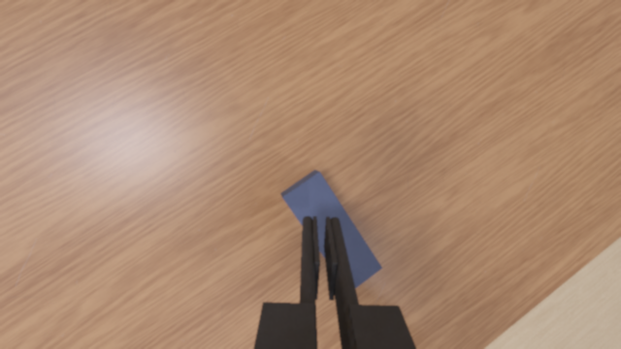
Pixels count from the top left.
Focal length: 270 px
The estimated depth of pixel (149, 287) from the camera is 17 centimetres.
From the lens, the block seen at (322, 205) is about 17 centimetres away.
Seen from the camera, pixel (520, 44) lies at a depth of 20 centimetres.
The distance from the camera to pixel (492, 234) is 21 centimetres.
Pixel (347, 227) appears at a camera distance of 17 centimetres.
